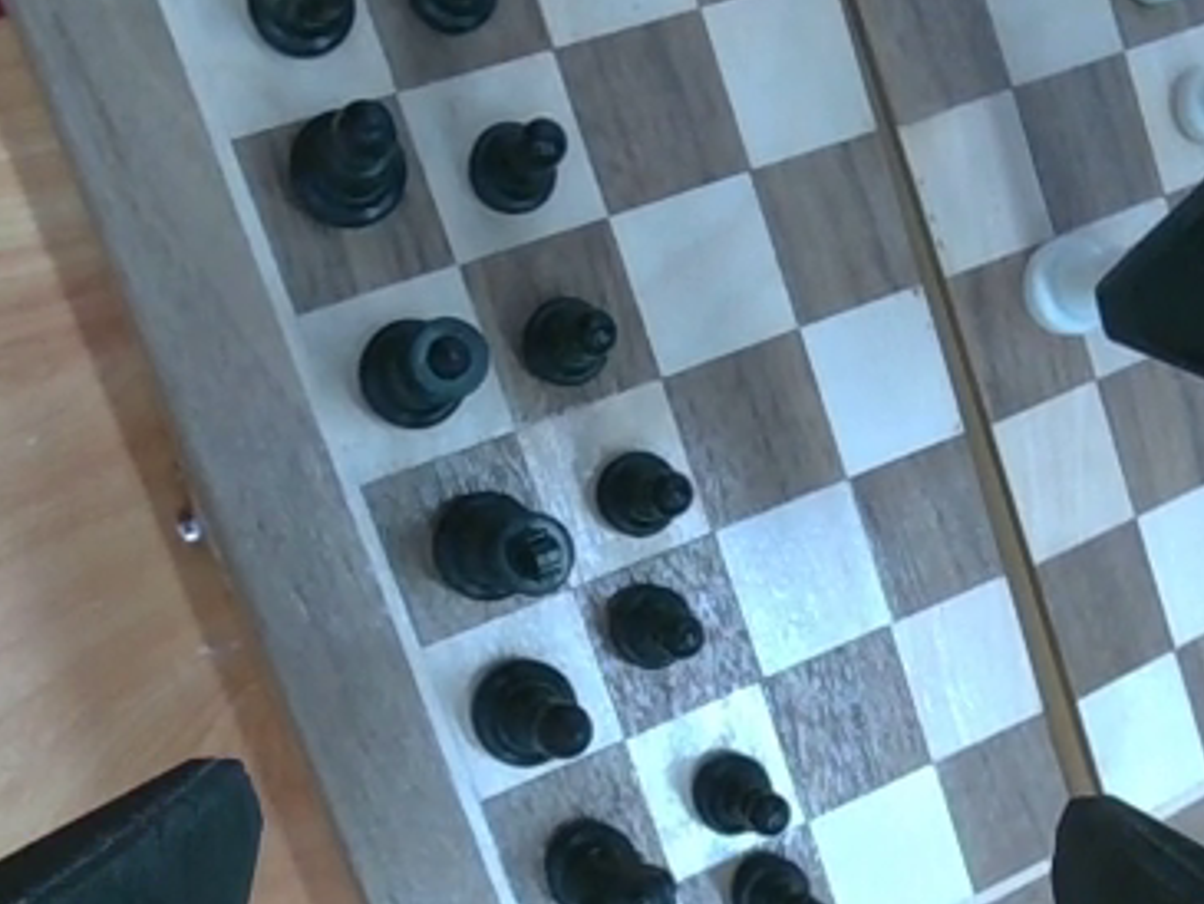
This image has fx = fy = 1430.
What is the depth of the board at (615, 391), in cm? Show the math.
Actual size ~ 15.0 cm
Edge pixels: (220, 554), (940, 257)
Apparent size = sqrt((940 - 220)**2 + (554 - 257)**2) = 779 px
Distance from the camera = focal length * actual size / apparent size = 1430 * 15.0 / 779 = 27.5 cm
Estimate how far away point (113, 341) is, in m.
0.259
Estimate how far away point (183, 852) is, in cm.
12.9
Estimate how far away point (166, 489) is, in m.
0.263
